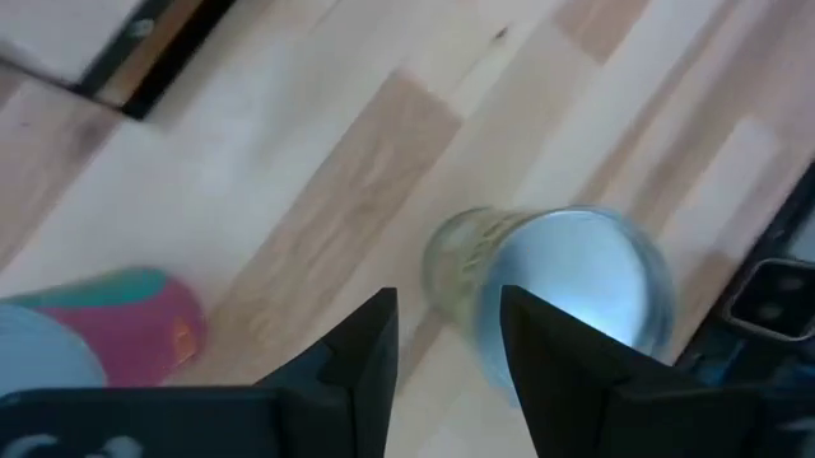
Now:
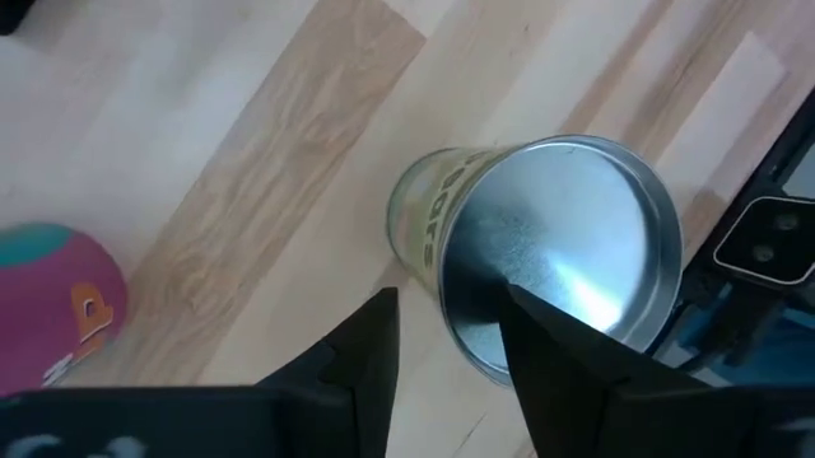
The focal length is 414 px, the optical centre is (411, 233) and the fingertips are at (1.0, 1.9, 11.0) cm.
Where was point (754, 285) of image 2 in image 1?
[765, 341]
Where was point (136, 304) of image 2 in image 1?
[213, 339]
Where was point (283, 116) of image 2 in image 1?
[342, 183]
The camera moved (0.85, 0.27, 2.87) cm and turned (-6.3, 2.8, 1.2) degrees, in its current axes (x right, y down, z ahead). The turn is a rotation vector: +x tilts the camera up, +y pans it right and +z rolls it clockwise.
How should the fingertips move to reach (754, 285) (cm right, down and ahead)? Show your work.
Match in image 1: (765, 341)
Lens distortion: small
Without the rotation = (765, 341) rotated by (6.3, -2.8, -1.2) degrees = (726, 284)
Disparity in x = 726 - 754 = -28 px
Pixels from centre = 726 - 411 = 315 px
Depth = (focal length × move right - pixels from centre × move ahead) / disparity = (414 × 0.85 - 315 × 2.87) / (-28) = (351.9 - 904.05) / (-28) = -552.15 / (-28) = 19.7 cm
Right of the camera ≈ 16.6 cm
Down from the camera ≈ 2.5 cm
Offset = (right, down, depth) - fingertips = (16.6, 2.5, 19.7) - (1.0, 1.9, 11.0) = (15.6, 0.6, 8.7) cm
If I closed now, would that point be between the fingertips? no
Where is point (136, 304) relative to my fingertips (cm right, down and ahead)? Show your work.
Match in image 1: (213, 339)
Lens distortion: small
Without the rotation = (213, 339) rotated by (6.3, -2.8, -1.2) degrees = (194, 298)
Disparity in x = 194 - 136 = 58 px
Pixels from centre = 194 - 411 = -217 px
Depth = (focal length × move right - pixels from centre × move ahead) / disparity = (414 × 0.85 - (-217) × 2.87) / 58 = (351.9 - (-622.79)) / 58 = 974.69 / 58 = 16.8 cm
Right of the camera = (x - centre x) × depth / focal length = (136 - 411) × 16.8 / 414 = -11.2 cm
Down from the camera = (y - centre y) × depth / focal length = (304 - 233) × 16.8 / 414 = 2.9 cm
Offset = (right, down, depth) - fingertips = (-11.2, 2.9, 16.8) - (1.0, 1.9, 11.0) = (-12.2, 1.0, 5.8) cm
If I closed now, would that point be between the fingertips? no
